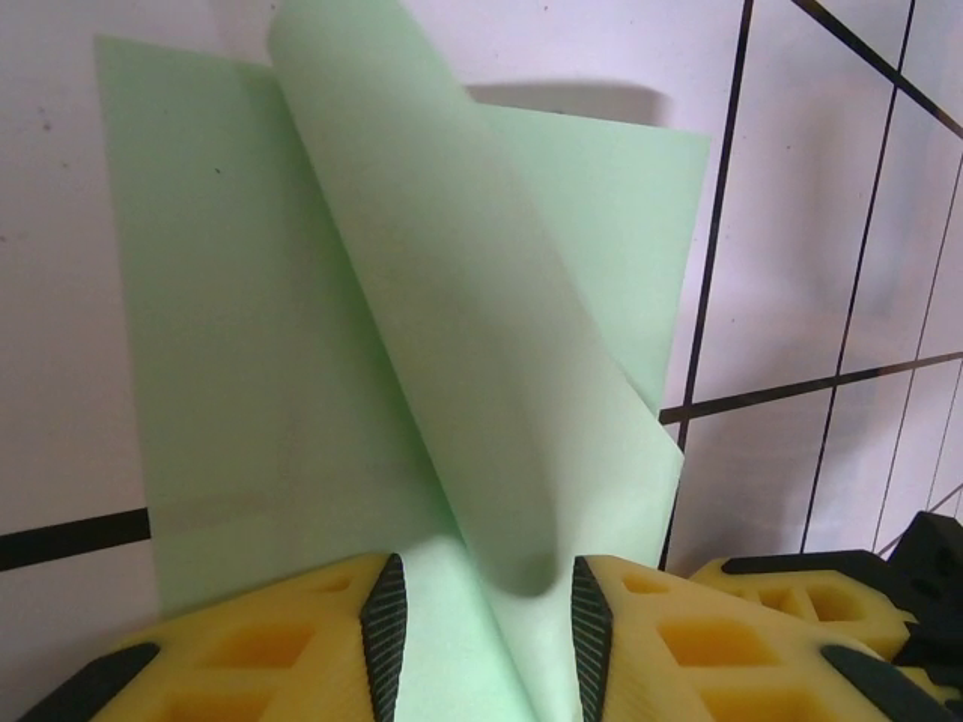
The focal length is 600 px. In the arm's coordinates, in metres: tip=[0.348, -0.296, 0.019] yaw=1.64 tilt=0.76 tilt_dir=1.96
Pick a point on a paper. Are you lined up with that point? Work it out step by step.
Paper: at (452, 301)
Spot straight below the gripper: (450, 556)
Error right in the picture ≈ -0.001 m
Error up in the picture ≈ 0.043 m
Picture right, in the arm's axes = (cos(yaw), sin(yaw)) = (cos(1.64), sin(1.64)) = (-0.069, 0.998)
Picture up, in the arm's axes = (-sin(yaw), cos(yaw)) = (-0.998, -0.069)
Move = error right · picture right + error up · picture up = -0.001 · (-0.069, 0.998) + 0.043 · (-0.998, -0.069) = (-0.043, -0.004) m
Target = tip + move = (0.348, -0.296) + (-0.043, -0.004) = (0.305, -0.300) m
Length of the move = √((-0.043)² + (-0.004)²) = 0.043 m
Lined up (within 0.02 m)? 0.043 ≥ 0.02, so no
